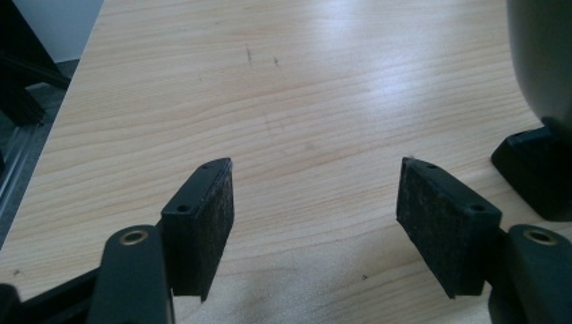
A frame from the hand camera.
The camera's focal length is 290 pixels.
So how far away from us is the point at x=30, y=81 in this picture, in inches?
The camera is separated from the point at x=30, y=81 by 44.4 inches.
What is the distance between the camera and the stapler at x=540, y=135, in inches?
In this image, the depth of the stapler at x=540, y=135 is roughly 6.0 inches.
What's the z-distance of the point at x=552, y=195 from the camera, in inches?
In camera coordinates, the point at x=552, y=195 has a depth of 5.2 inches.
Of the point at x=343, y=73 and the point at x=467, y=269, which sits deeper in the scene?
Of the point at x=343, y=73 and the point at x=467, y=269, the one farther from the camera is the point at x=343, y=73.
